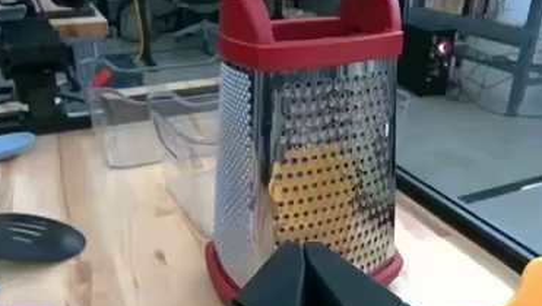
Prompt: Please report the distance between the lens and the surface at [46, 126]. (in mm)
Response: 698 mm

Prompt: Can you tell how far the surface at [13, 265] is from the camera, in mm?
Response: 416 mm

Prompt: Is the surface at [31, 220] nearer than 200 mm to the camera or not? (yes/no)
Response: no

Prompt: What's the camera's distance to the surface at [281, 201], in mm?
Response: 319 mm

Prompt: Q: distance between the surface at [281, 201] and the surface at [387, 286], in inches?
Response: 5.6 in

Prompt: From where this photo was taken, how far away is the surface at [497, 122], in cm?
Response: 313.0 cm

